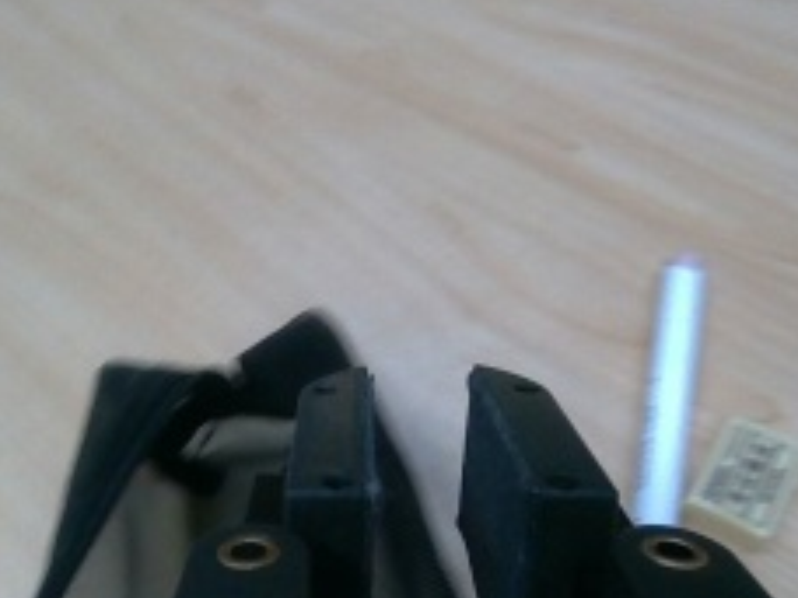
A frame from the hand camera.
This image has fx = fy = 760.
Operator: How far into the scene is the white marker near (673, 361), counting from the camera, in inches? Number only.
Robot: 9.2
